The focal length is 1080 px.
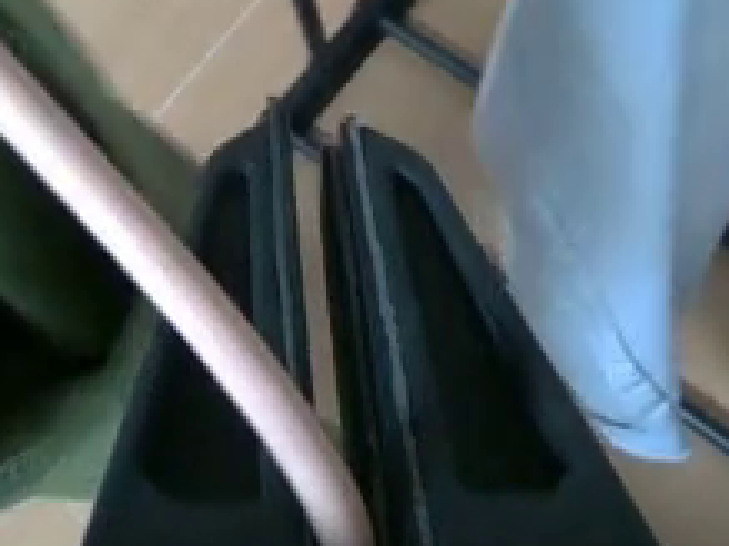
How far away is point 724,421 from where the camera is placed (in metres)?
1.026

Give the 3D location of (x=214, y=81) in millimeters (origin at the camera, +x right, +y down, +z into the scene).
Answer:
(-177, -223, 1242)

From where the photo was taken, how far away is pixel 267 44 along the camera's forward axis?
1.241 m

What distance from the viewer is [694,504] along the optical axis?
1.014m

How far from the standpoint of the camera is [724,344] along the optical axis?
1045 mm

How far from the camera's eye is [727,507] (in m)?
1.009

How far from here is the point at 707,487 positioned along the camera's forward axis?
101.7cm

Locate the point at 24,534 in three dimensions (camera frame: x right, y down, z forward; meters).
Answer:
(-0.348, 0.267, 1.090)

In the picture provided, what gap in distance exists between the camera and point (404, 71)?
1181 millimetres

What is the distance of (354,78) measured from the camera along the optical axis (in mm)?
1189

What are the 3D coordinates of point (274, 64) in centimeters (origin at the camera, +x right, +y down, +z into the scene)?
(-10.6, -24.0, 123.3)

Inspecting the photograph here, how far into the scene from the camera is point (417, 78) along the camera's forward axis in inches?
46.29
